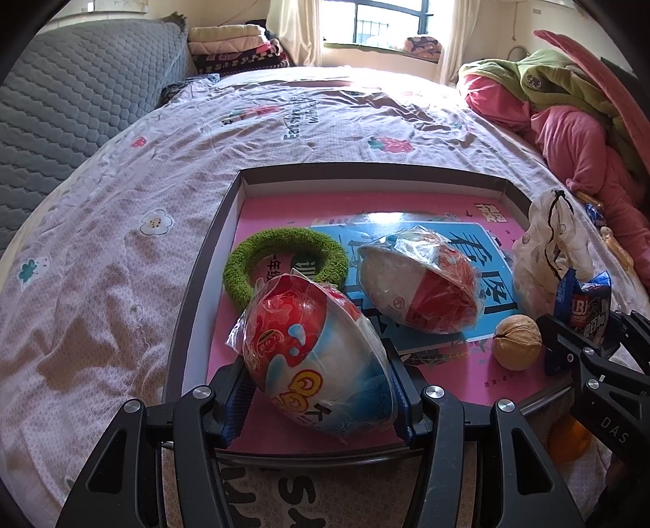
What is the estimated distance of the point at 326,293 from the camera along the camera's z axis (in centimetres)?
8.5

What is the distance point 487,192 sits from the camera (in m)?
0.230

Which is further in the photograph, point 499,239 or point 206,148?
point 206,148

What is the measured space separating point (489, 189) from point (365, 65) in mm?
2657

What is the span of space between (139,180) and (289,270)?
0.259 metres

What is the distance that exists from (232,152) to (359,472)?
0.343m

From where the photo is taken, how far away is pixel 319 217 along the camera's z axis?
206 mm

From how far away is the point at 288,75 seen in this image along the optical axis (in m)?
0.823

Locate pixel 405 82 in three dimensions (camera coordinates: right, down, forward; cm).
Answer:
(34.7, -80.8, 75.3)

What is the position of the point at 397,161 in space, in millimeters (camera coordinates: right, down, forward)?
(96, -149, 283)

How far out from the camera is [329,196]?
0.736ft

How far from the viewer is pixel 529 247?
0.122m

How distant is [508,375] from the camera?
11.2 centimetres

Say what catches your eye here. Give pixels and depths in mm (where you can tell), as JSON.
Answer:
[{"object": "walnut", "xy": [516, 341], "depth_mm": 102}, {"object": "green fuzzy ring", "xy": [243, 267]}, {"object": "shallow grey box tray", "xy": [202, 260], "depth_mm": 142}, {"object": "grey quilted headboard", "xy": [72, 105]}]

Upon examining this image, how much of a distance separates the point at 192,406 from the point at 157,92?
1.246 meters

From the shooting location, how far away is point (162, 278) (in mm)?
162

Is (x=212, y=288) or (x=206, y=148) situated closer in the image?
(x=212, y=288)

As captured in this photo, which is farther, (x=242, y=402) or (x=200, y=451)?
(x=242, y=402)
